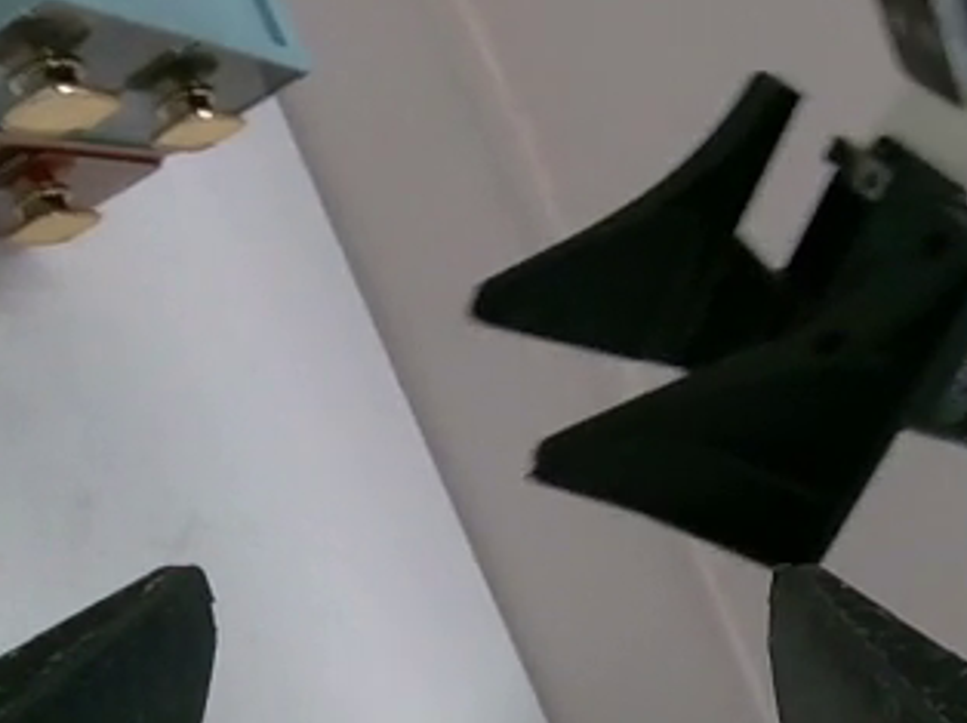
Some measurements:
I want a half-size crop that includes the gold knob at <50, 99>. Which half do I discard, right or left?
right
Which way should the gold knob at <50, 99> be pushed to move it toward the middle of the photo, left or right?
right
